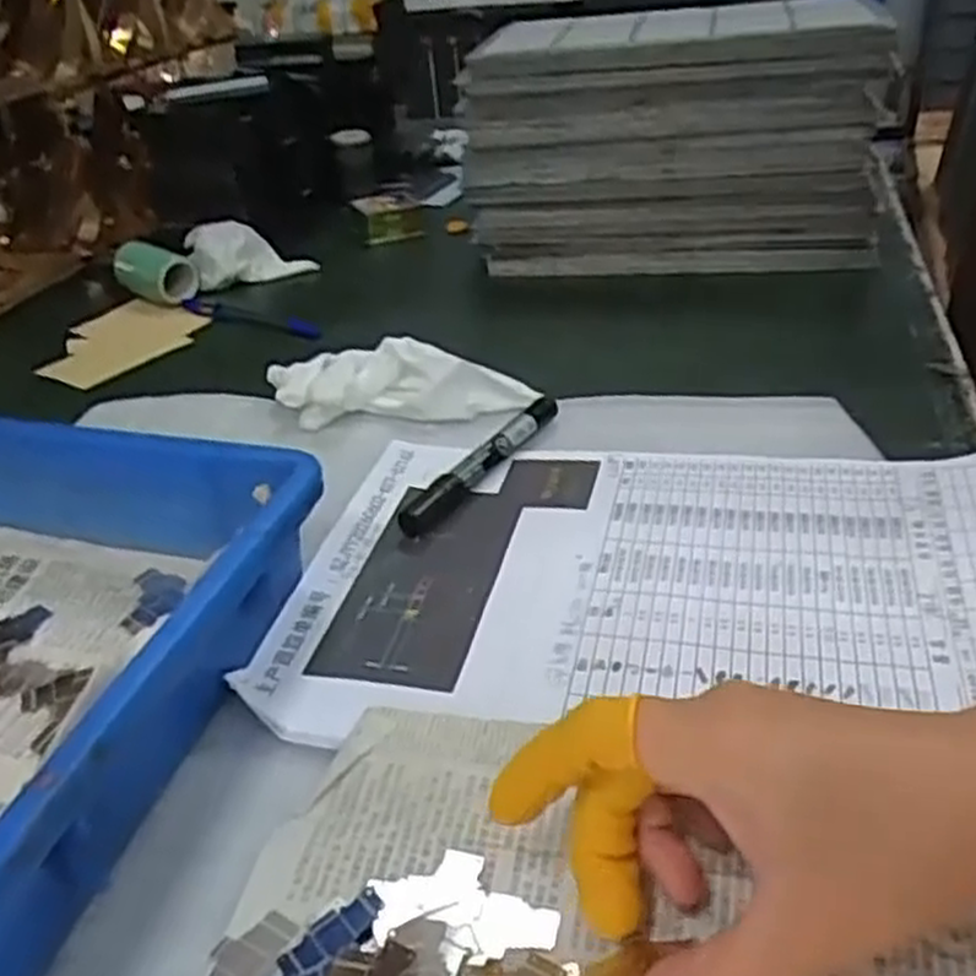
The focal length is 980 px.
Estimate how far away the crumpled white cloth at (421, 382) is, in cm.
58.3
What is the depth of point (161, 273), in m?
0.763
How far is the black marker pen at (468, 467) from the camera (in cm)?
50.9
